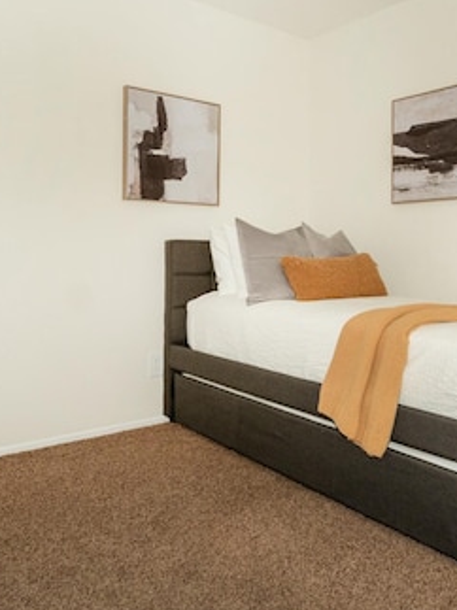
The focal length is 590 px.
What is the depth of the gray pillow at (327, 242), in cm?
354.2
